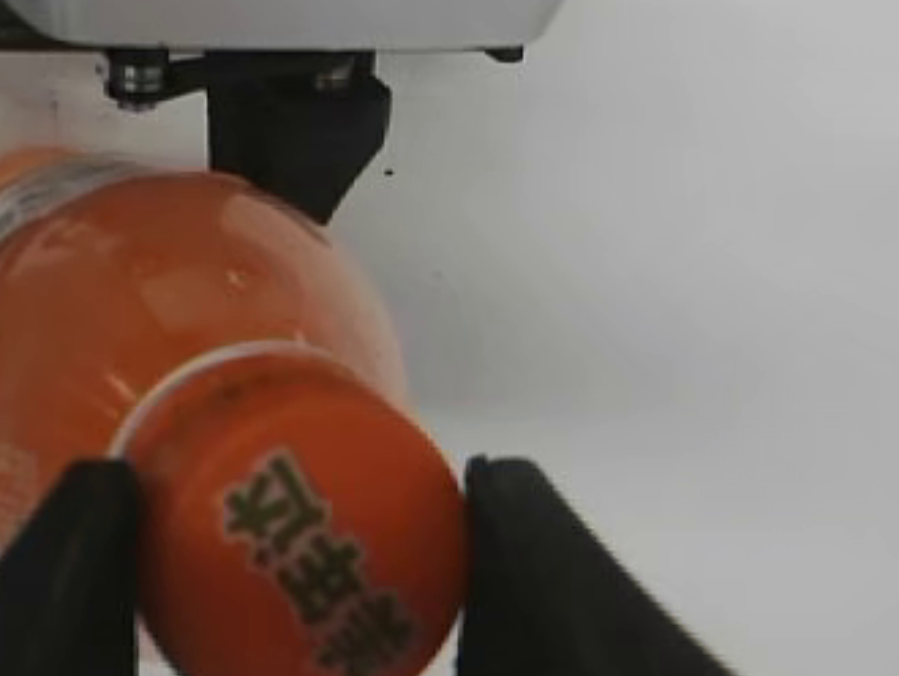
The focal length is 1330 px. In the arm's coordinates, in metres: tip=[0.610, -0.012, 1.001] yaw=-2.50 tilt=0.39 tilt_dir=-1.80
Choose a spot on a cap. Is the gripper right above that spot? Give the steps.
Cap: at (306, 565)
Going straight down, the gripper lands at: (303, 572)
Gap right in the image ≈ -0.004 m
Gap up in the image ≈ 0.005 m
Image right, in the arm's axes = (cos(yaw), sin(yaw)) = (cos(-2.50), sin(-2.50)) = (-0.801, -0.598)
Image up, in the arm's axes = (-sin(yaw), cos(yaw)) = (0.598, -0.801)
Move = gap right × image right + gap up × image up = -0.004 × (-0.801, -0.598) + 0.005 × (0.598, -0.801) = (0.006, -0.002) m
Target = tip + move = (0.610, -0.012) + (0.006, -0.002) = (0.616, -0.014) m
Distance to move = √(0.006² + (-0.002)²) = 0.006 m
Lined up (within 0.02 m)? 0.006 < 0.02, so yes
